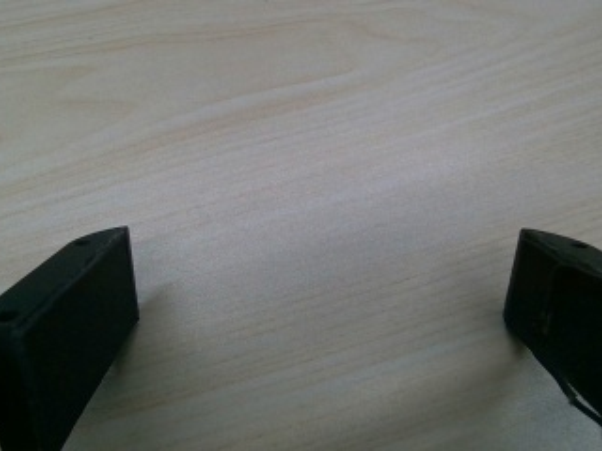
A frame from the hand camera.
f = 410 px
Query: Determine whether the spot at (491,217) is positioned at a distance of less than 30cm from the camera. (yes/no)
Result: Yes
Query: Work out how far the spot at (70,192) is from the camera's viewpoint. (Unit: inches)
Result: 4.6
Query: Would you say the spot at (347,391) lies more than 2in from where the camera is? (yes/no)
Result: Yes
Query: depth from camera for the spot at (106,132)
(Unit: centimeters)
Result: 12.5
